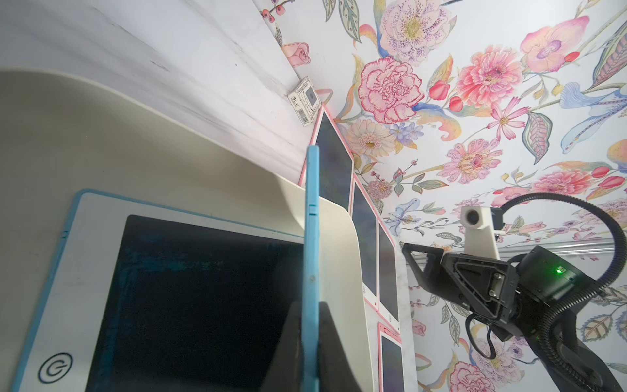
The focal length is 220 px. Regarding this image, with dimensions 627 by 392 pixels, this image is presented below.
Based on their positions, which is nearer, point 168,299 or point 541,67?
point 168,299

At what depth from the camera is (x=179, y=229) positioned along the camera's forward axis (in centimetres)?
18.9

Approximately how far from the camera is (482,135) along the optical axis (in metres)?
0.533

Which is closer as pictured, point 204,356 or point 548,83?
point 204,356

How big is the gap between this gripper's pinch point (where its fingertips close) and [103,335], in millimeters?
140

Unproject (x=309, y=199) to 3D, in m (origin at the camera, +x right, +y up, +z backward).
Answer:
(-0.001, -0.004, -0.106)

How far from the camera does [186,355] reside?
0.564ft

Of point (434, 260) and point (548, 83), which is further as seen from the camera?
point (548, 83)

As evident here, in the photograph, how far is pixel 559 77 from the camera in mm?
423

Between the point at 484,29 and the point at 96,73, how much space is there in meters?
0.557

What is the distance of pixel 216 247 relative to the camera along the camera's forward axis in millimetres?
213

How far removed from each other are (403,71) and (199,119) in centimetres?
42.1

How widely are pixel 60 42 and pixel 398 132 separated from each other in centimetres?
57.8

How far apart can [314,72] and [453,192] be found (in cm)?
53.6

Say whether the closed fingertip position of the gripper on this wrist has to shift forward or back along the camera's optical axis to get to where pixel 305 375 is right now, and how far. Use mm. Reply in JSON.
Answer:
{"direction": "back", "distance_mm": 24}

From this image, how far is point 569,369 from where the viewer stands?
259 mm

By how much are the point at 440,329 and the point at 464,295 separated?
0.735 metres

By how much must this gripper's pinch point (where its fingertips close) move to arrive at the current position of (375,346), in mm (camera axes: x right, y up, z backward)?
(146, -277, -400)

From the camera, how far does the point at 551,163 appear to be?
0.555 metres

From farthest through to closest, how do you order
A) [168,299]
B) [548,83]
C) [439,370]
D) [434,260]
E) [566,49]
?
[439,370], [548,83], [566,49], [434,260], [168,299]

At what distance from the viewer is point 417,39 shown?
418mm

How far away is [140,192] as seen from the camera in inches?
6.73

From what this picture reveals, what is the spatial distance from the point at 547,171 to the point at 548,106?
0.649ft

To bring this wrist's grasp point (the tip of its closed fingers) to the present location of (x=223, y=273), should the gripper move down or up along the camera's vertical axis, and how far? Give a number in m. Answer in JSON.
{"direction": "down", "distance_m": 0.024}

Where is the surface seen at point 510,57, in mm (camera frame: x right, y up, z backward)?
(377, 236, -414)

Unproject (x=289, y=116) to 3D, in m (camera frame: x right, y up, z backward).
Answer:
(-0.039, 0.127, -0.399)

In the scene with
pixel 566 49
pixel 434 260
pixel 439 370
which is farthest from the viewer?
pixel 439 370
